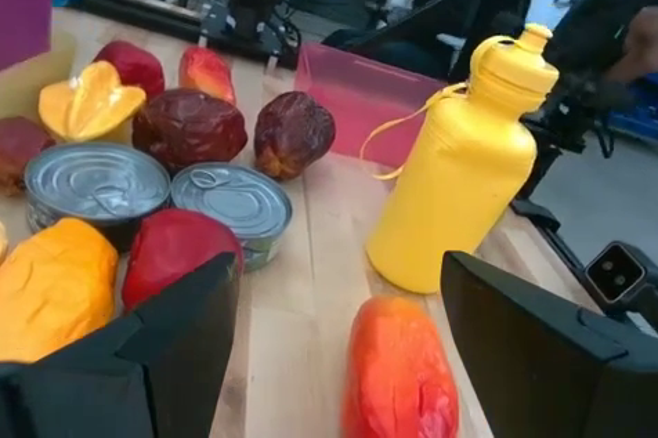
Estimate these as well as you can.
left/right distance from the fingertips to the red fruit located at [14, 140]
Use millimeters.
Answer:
left: 199mm
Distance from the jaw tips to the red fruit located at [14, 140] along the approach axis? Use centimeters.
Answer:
18.2cm
